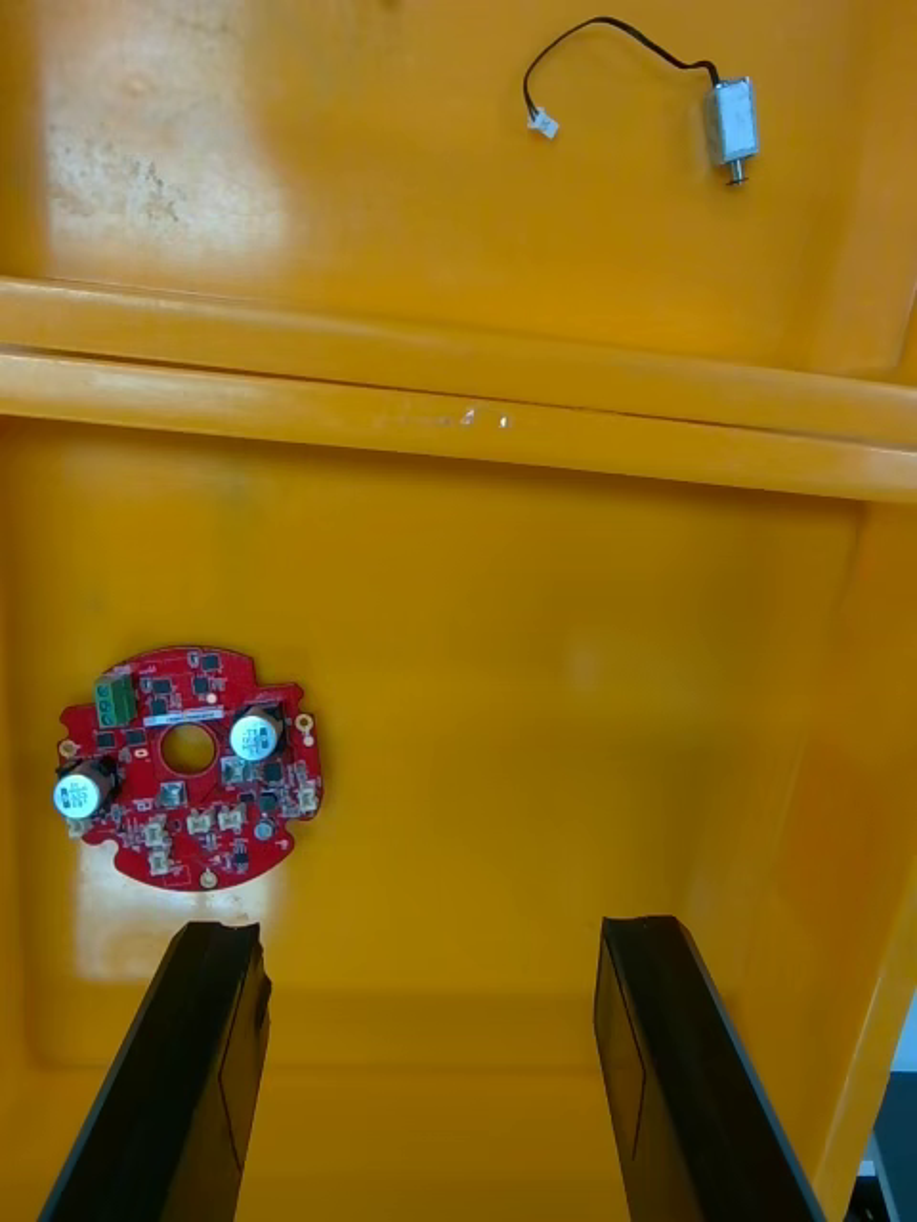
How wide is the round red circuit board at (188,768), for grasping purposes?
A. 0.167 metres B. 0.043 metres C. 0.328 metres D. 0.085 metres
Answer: D
